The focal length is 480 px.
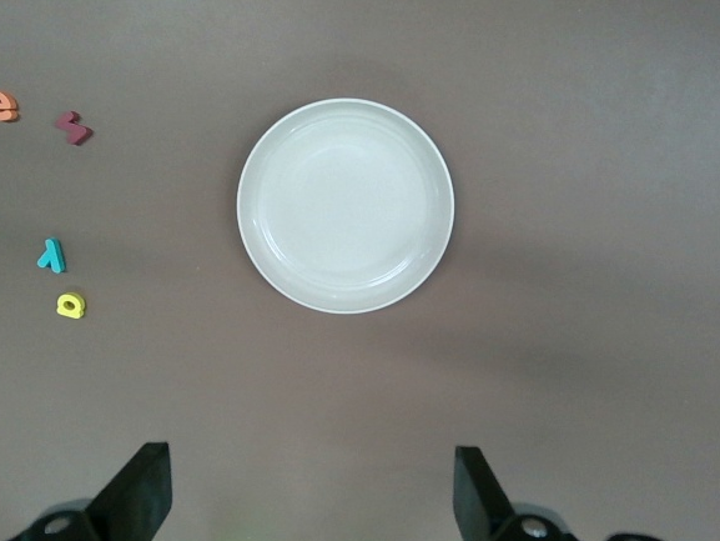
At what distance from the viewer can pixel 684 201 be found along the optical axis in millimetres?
466

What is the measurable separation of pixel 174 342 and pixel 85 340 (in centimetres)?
9.8

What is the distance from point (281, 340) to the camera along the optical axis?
0.511m

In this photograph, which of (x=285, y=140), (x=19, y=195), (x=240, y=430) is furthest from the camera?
(x=240, y=430)

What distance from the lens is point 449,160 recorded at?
17.88 inches

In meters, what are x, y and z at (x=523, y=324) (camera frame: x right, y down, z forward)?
(0.169, 0.056, 0.503)

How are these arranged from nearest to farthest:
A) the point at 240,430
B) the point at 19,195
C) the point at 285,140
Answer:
the point at 285,140 → the point at 19,195 → the point at 240,430

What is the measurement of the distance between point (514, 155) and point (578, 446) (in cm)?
33.8

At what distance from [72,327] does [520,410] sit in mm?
496

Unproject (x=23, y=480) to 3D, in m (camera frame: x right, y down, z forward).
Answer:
(-0.414, 0.258, 0.573)

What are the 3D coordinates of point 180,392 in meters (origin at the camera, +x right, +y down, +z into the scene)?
(-0.201, 0.137, 0.532)

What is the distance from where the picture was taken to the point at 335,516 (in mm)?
584

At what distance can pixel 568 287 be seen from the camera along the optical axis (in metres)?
0.491

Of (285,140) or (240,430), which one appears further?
(240,430)

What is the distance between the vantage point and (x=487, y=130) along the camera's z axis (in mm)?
446

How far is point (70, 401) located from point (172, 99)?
1.180 ft

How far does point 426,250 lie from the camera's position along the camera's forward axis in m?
0.465

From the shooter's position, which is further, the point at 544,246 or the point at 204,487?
the point at 204,487

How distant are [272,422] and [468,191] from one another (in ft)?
1.083

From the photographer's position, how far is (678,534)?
58.3 centimetres

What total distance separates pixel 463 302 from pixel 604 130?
0.675 ft

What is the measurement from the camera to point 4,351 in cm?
51.7

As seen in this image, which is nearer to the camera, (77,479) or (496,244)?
(496,244)
